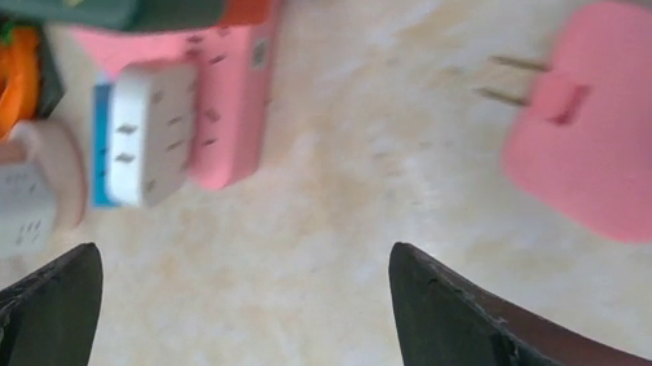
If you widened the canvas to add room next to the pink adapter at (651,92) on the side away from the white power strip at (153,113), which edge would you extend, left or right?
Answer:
right
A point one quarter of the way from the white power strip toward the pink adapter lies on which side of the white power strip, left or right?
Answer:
right
